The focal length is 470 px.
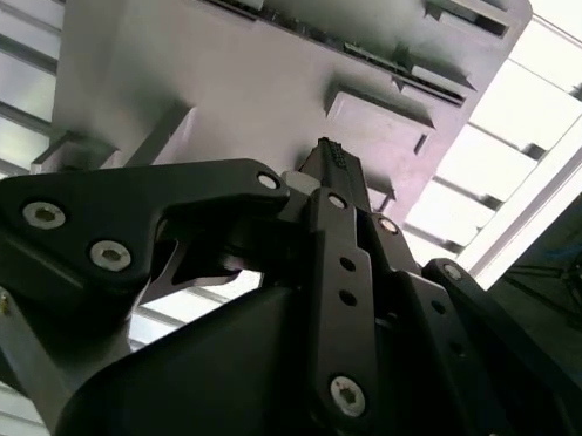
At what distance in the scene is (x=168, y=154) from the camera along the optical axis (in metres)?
0.233

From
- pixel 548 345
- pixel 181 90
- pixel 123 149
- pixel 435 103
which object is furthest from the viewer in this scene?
pixel 548 345

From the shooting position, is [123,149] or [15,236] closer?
[15,236]

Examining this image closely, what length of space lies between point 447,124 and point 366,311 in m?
0.193

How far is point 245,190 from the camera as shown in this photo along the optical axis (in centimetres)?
11.0

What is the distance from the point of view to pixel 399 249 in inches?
4.82

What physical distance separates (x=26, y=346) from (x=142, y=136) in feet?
0.691

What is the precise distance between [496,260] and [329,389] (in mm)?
278

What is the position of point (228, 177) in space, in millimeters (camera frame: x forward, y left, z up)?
(111, 15, 10)

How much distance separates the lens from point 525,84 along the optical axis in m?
0.244

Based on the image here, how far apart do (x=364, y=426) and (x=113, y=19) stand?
0.768 feet

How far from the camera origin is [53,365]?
0.225 ft

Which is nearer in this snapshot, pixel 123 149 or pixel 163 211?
pixel 163 211

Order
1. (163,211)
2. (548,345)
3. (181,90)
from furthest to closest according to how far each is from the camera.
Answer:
(548,345) → (181,90) → (163,211)

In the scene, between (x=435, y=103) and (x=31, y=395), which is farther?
(x=435, y=103)

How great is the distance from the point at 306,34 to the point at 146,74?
9.0 centimetres

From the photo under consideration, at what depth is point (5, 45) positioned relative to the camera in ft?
0.815

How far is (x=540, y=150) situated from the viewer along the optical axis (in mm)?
267

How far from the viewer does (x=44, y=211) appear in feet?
0.253

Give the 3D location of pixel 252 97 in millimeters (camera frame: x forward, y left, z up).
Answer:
(250, 21, 65)

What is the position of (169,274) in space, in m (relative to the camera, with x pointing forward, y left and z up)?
(0.106, 0.027, -0.013)

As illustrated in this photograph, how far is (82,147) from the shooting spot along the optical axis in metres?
0.266

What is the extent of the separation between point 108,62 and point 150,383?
0.736ft
